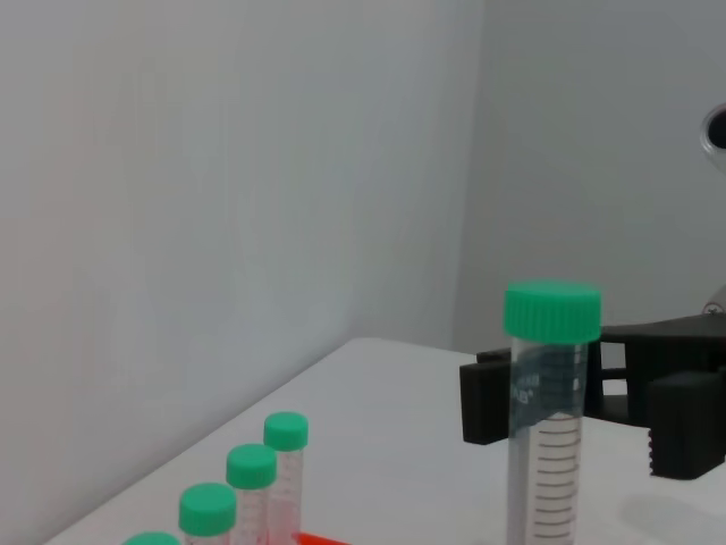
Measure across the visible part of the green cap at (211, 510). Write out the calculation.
Actual size ≈ 2.0 cm
Edges: (179, 510), (235, 510)
Size in the image = 235 - 179 = 56 px
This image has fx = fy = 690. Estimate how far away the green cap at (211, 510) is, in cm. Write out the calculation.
Distance from the camera = focal length × actual size / size in the image = 690 × 2.0 / 56 = 24.6 cm
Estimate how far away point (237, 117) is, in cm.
55.6
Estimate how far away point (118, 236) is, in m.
0.454
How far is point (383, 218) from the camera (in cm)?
86.7
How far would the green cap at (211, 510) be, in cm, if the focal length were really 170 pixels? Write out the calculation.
Distance from the camera = focal length × actual size / size in the image = 170 × 2.0 / 56 = 6.1 cm
